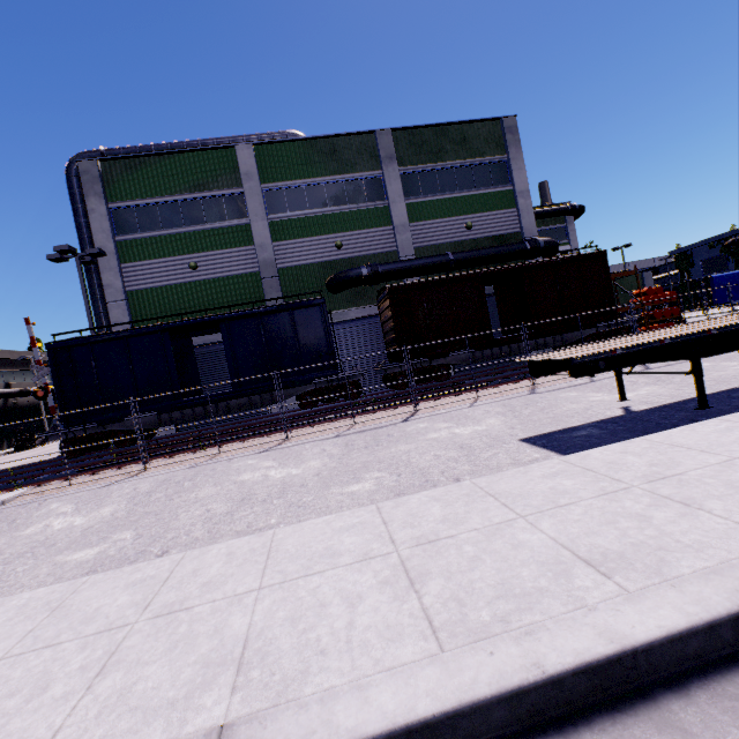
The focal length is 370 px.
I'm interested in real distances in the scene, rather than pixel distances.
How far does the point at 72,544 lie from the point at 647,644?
855cm

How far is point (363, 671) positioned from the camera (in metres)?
2.14

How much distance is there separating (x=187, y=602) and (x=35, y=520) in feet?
27.2

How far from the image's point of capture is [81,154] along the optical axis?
2011 cm

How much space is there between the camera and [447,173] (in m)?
22.5

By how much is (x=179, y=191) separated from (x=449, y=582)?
76.8ft

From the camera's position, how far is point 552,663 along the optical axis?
193cm

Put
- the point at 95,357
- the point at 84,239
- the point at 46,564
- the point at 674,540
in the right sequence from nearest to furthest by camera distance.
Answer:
1. the point at 674,540
2. the point at 46,564
3. the point at 95,357
4. the point at 84,239

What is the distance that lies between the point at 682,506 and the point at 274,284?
2004 centimetres

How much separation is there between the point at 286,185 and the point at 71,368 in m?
14.1

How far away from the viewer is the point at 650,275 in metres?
33.2

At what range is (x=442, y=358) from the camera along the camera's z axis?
17.0 metres

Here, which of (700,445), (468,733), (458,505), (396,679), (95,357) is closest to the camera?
(468,733)

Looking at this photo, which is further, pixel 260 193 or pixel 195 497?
pixel 260 193

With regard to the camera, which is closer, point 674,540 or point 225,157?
point 674,540

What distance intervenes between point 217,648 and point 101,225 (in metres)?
23.3

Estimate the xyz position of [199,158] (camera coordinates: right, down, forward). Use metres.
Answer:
(-9.35, -11.57, 20.28)

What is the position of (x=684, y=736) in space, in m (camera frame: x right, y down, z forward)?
(1.43, 1.67, 1.68)

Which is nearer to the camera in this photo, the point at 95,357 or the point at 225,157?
the point at 95,357

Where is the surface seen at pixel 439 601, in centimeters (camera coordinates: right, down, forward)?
(49, 164, 261)

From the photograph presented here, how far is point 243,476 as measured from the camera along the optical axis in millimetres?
8812

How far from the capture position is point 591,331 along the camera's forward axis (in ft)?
59.4

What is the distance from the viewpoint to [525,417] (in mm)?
9562
